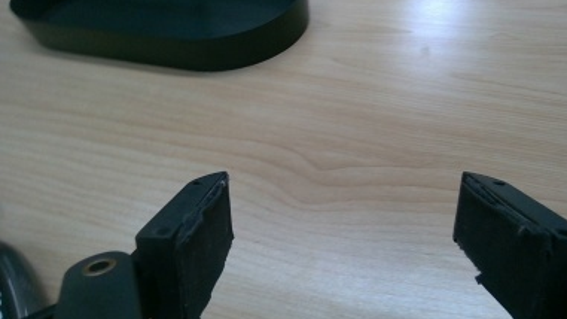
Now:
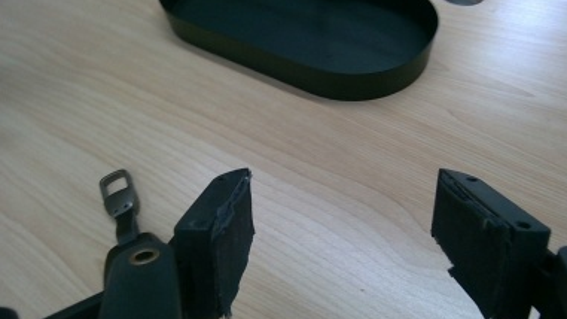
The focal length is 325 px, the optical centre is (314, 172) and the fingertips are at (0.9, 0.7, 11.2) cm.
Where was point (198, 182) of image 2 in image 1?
[67, 179]
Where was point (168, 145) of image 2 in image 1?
[31, 150]
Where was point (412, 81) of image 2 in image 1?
[296, 39]
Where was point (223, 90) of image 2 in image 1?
[97, 85]
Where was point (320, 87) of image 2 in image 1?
[200, 60]
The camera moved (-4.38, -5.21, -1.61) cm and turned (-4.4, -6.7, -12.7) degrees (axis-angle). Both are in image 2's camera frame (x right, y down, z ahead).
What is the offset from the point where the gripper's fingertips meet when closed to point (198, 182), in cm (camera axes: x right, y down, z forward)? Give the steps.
Match in image 1: (67, 179)
Lens distortion: small
Without the rotation = (67, 179) rotated by (4.4, 6.7, 12.7) degrees = (127, 108)
Parallax in y = 108 - 182 = -74 px
Pixels from centre = 108 - 172 = -64 px
Depth = (focal length * move down - pixels from centre * move ahead) / parallax = (325 * (-5.21) - (-64) * (-1.61)) / (-74) = (-1693.25 - 103.04) / (-74) = -1796.29 / (-74) = 24.3 cm
Right of the camera = (x - centre x) * depth / focal length = (198 - 314) * 24.3 / 325 = -8.7 cm
Down from the camera = (y - centre y) * depth / focal length = (182 - 172) * 24.3 / 325 = 0.7 cm
From the fingertips = (right, down, depth) - fingertips = (-8.7, 0.7, 24.3) - (0.9, 0.7, 11.2) = (-9.6, 0.0, 13.1) cm
If I closed now, would that point be between the fingertips? no
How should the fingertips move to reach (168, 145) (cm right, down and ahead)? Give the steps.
Match in image 1: (31, 150)
Lens distortion: small
Without the rotation = (31, 150) rotated by (4.4, 6.7, 12.7) degrees = (101, 74)
Parallax in y = 74 - 145 = -71 px
Pixels from centre = 74 - 172 = -98 px
Depth = (focal length * move down - pixels from centre * move ahead) / parallax = (325 * (-5.21) - (-98) * (-1.61)) / (-71) = (-1693.25 - 157.78) / (-71) = -1851.03 / (-71) = 26.1 cm
Right of the camera = (x - centre x) * depth / focal length = (168 - 314) * 26.1 / 325 = -11.7 cm
Down from the camera = (y - centre y) * depth / focal length = (145 - 172) * 26.1 / 325 = -2.2 cm
From the fingertips = (right, down, depth) - fingertips = (-11.7, -2.2, 26.1) - (0.9, 0.7, 11.2) = (-12.6, -2.9, 14.9) cm
If I closed now, would that point be between the fingertips? no
